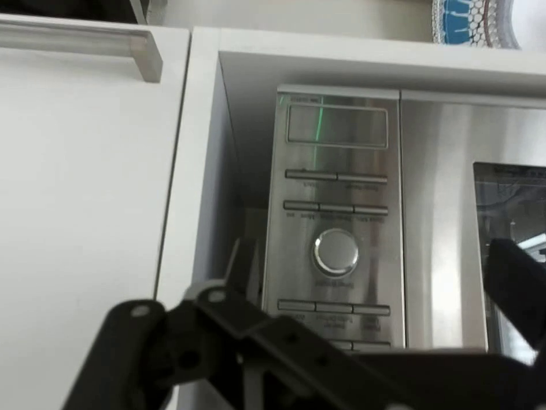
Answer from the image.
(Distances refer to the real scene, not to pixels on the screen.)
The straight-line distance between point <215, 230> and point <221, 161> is 5.5 cm.
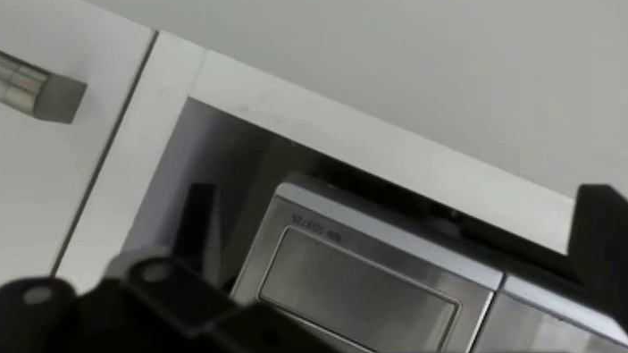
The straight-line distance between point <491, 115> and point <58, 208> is 44.7 cm.
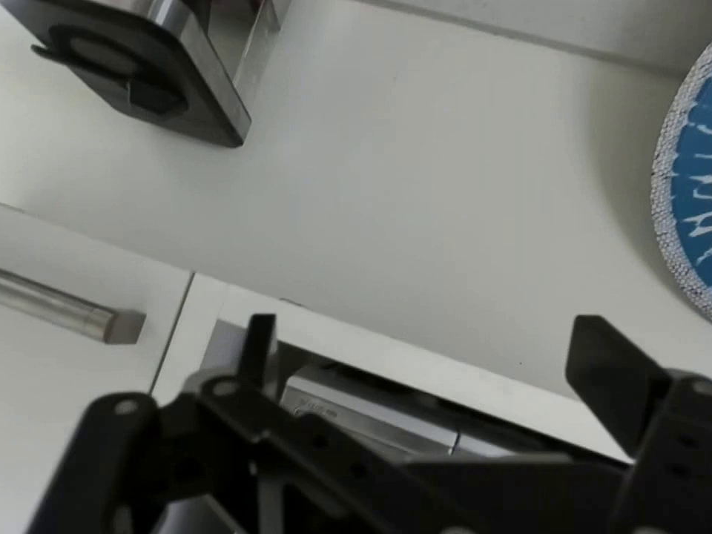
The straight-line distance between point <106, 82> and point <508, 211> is 44.9 cm.
